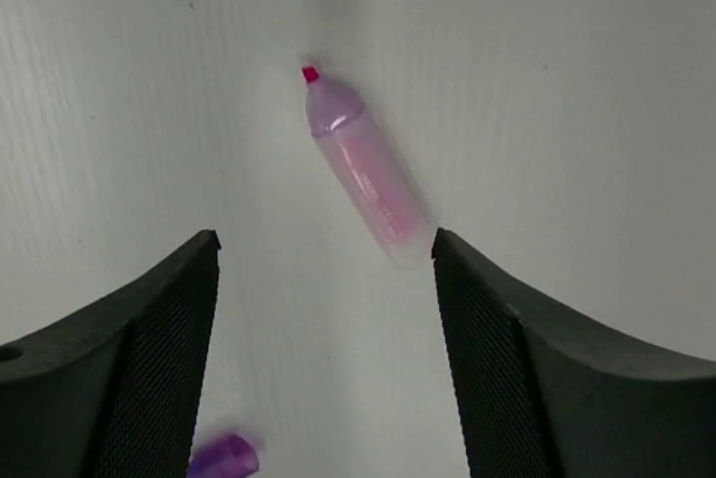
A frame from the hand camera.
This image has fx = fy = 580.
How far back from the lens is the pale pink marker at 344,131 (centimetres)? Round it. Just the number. 24
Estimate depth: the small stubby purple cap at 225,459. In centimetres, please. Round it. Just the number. 30
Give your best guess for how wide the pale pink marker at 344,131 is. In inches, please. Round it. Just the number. 1
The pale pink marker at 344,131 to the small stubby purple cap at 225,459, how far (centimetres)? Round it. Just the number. 19
